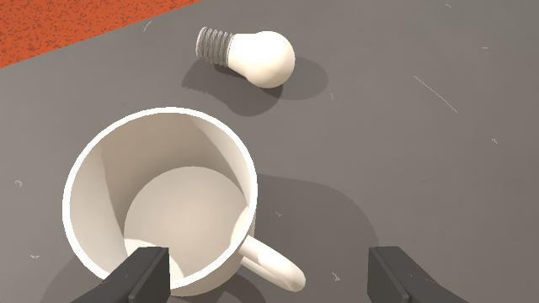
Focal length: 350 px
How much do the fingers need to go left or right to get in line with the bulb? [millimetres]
left by 14
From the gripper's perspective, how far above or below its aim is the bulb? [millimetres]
up by 90
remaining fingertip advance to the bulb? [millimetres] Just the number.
149
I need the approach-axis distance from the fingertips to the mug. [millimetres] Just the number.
120
